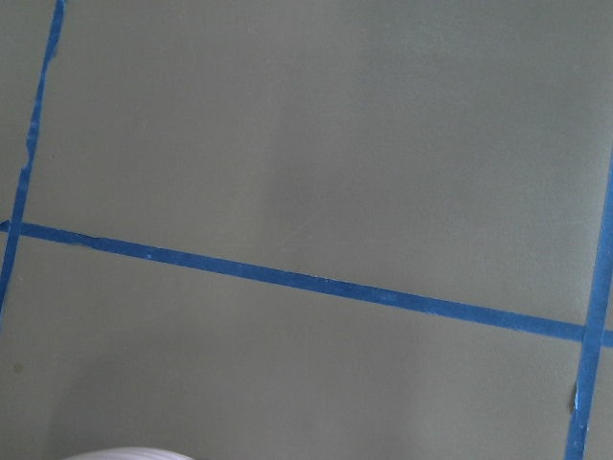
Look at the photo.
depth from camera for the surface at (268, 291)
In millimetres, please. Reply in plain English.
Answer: Around 300 millimeters.
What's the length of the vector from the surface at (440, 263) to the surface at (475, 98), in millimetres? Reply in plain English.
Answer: Around 109 millimeters, point to point.
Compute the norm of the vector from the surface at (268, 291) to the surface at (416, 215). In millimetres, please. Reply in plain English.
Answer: The distance is about 110 millimeters.
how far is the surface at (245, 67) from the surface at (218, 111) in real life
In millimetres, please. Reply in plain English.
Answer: My estimate is 36 millimeters.
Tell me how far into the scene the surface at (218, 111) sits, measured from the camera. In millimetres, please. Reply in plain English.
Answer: Looks like 314 millimeters.
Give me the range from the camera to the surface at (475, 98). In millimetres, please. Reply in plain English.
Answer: Roughly 285 millimeters from the viewpoint.
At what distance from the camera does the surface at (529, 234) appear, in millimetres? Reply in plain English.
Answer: Roughly 274 millimeters from the viewpoint.
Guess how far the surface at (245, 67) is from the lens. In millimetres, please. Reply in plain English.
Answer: Somewhere near 313 millimeters.
